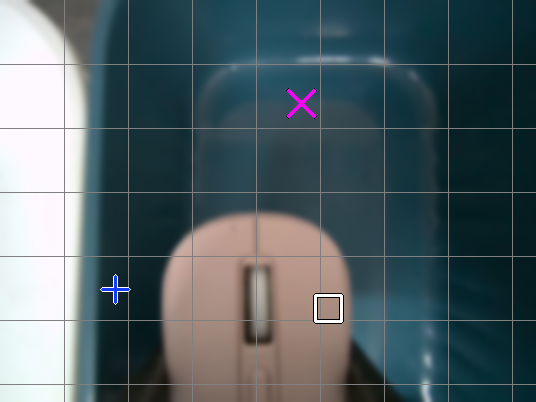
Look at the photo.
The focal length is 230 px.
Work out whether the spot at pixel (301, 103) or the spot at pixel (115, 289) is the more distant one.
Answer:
the spot at pixel (301, 103)
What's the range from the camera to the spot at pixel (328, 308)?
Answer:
6.8 centimetres
